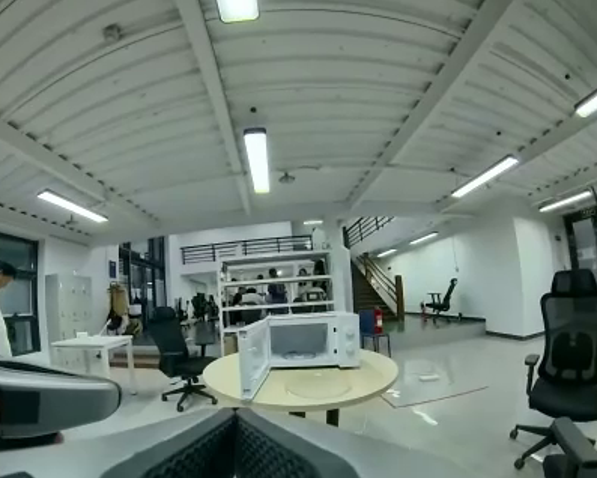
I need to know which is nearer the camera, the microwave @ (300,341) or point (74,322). the microwave @ (300,341)
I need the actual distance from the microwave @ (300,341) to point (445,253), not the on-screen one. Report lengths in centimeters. ~536.2 centimeters
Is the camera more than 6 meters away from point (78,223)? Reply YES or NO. NO
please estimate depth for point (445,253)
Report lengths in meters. ~5.286 meters
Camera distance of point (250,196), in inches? ~152.5 inches
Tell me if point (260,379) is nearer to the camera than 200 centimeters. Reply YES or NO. YES
